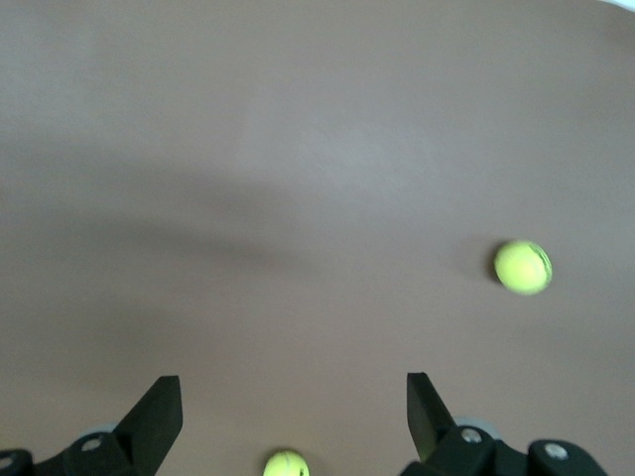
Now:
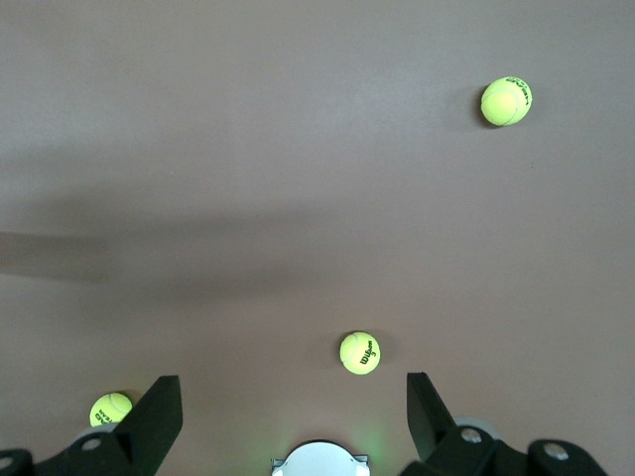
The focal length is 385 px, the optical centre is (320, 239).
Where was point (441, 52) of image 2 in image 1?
[473, 191]
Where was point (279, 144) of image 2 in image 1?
[272, 226]
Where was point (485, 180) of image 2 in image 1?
[474, 333]
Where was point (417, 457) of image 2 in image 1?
on the gripper
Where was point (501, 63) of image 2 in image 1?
[527, 223]
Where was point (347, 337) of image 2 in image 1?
[277, 456]
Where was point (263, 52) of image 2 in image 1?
[289, 123]
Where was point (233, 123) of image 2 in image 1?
[228, 187]
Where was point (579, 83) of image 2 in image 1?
[592, 268]
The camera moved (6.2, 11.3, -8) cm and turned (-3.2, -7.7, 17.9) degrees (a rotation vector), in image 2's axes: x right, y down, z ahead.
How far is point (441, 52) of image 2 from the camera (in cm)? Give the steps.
In image 1: (473, 191)
Lens distortion: small
Without the rotation = (473, 191) rotated by (3.2, 7.7, -17.9) degrees = (510, 109)
Parallax in x = 510 − 441 = 69 px
Pixels from centre = 510 − 320 = 190 px
Depth = (focal length × move right − pixels from centre × move ahead) / parallax = (385 × 6.2 − 190 × (-8)) / 69 = (2387 − (-1520)) / 69 = 3907 / 69 = 56.6 cm
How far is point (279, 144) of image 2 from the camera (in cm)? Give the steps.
In image 1: (272, 226)
Lens distortion: small
Without the rotation = (272, 226) rotated by (3.2, 7.7, -17.9) degrees = (318, 212)
Parallax in y = 212 − 144 = 68 px
Pixels from centre = 212 − 239 = -27 px
Depth = (focal length × move down − pixels from centre × move ahead) / parallax = (385 × 11.3 − (-27) × (-8)) / 68 = (4350.5 − 216) / 68 = 4134.5 / 68 = 60.8 cm
